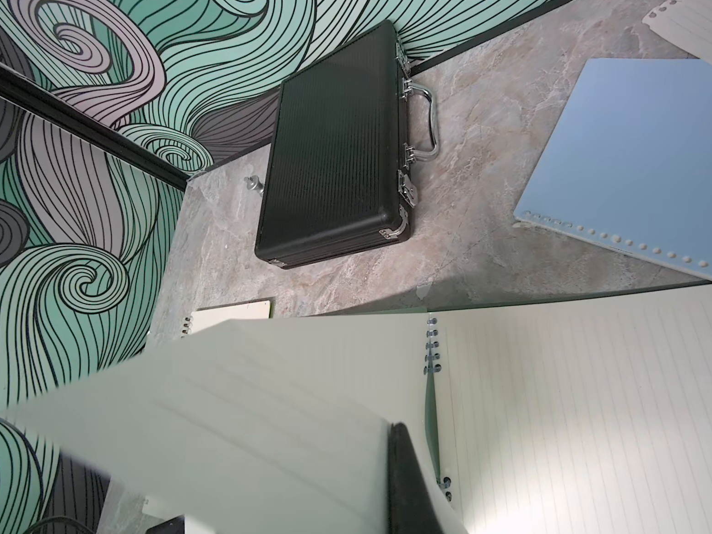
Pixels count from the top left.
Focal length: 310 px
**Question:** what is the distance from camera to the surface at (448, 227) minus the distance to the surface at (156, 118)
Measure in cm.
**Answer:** -27.7cm

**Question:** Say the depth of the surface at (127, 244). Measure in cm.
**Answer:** 66.1cm

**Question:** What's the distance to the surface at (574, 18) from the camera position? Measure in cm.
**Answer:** 33.8cm

